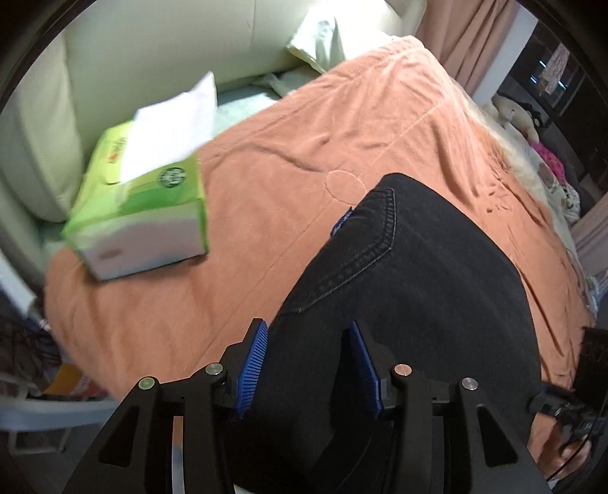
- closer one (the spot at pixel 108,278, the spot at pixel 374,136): the spot at pixel 108,278
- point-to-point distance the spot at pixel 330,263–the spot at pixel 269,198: 0.084 m
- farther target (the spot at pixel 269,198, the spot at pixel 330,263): the spot at pixel 269,198
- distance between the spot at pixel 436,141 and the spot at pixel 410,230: 0.243 m
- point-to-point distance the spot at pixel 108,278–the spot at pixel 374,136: 0.317 m
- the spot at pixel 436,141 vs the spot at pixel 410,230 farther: the spot at pixel 436,141
